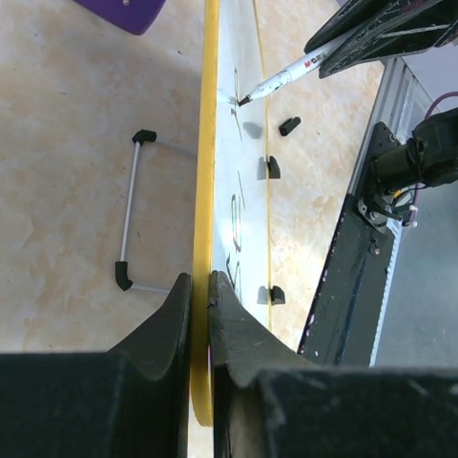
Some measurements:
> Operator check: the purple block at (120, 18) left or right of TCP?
Looks like left.
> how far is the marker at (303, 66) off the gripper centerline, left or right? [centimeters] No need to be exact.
About 6 cm right.
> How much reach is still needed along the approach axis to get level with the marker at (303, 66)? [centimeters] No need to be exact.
Looks like 15 cm.
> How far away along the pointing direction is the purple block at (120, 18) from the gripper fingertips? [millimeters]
Approx. 339 mm.
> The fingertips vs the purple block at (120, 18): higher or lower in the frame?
In the frame, the fingertips appear lower than the purple block at (120, 18).
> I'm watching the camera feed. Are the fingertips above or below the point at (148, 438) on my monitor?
In the photo, the fingertips are above the point at (148, 438).
